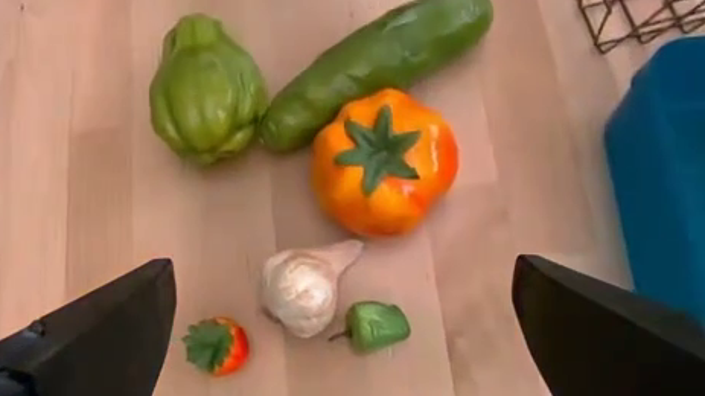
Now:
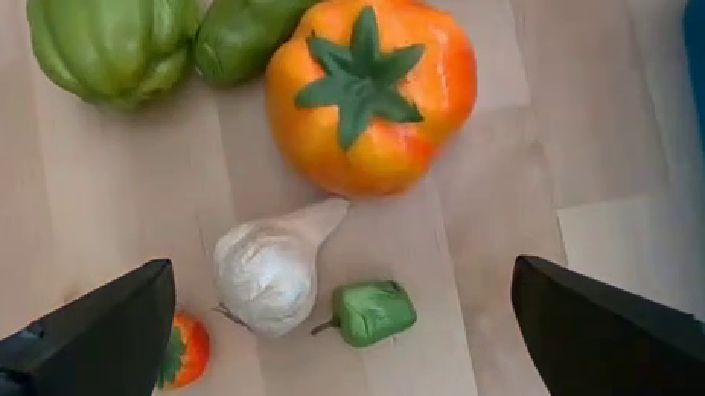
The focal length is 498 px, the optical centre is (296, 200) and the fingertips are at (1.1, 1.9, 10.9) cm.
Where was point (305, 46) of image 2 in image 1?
[343, 126]
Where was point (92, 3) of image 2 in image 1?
[199, 87]
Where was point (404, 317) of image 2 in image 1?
[400, 331]
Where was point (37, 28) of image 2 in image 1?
[156, 100]
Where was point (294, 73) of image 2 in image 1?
[334, 143]
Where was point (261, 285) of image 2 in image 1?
[298, 290]
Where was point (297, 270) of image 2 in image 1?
[324, 283]
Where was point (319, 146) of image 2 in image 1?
[347, 192]
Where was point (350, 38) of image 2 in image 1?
[374, 124]
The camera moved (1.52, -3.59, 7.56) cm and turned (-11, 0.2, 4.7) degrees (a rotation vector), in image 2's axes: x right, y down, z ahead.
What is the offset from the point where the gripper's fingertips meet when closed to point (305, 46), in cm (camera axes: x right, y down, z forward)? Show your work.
Same point in image 1: (343, 126)
Lens distortion: small
With the camera's turn undone = (343, 126) rotated by (11, -0.2, -4.7) degrees = (333, 20)
Disparity in x = 333 − 305 = 28 px
Pixels from centre = 333 − 296 = 37 px
Depth = (focal length × move right − pixels from centre × move ahead) ÷ disparity = (498 × 1.52 − 37 × 7.56) ÷ 28 = (756.96 − 279.72) ÷ 28 = 477.24 ÷ 28 = 17.0 cm
Right of the camera = (x − centre x) × depth ÷ focal length = (305 − 296) × 17.0 ÷ 498 = 0.3 cm
Down from the camera = (y − centre y) × depth ÷ focal length = (46 − 200) × 17.0 ÷ 498 = -5.3 cm
Offset = (right, down, depth) − fingertips = (0.3, -5.3, 17.0) − (1.1, 1.9, 10.9) = (-0.8, -7.2, 6.1) cm
Would closing now pinch that exact spot? no
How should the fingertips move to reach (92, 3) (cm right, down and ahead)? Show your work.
Same point in image 1: (199, 87)
Lens distortion: small
With the camera's turn undone = (199, 87) rotated by (11, -0.2, -4.7) degrees = (177, -10)
Disparity in x = 177 − 92 = 85 px
Pixels from centre = 177 − 296 = -119 px
Depth = (focal length × move right − pixels from centre × move ahead) ÷ disparity = (498 × 1.52 − (-119) × 7.56) ÷ 85 = (756.96 − (-899.64)) ÷ 85 = 1656.6 ÷ 85 = 19.5 cm
Right of the camera = (x − centre x) × depth ÷ focal length = (92 − 296) × 19.5 ÷ 498 = -8.0 cm
Down from the camera = (y − centre y) × depth ÷ focal length = (3 − 200) × 19.5 ÷ 498 = -7.7 cm
Offset = (right, down, depth) − fingertips = (-8.0, -7.7, 19.5) − (1.1, 1.9, 10.9) = (-9.1, -9.6, 8.6) cm
Would closing now pinch that exact spot? no
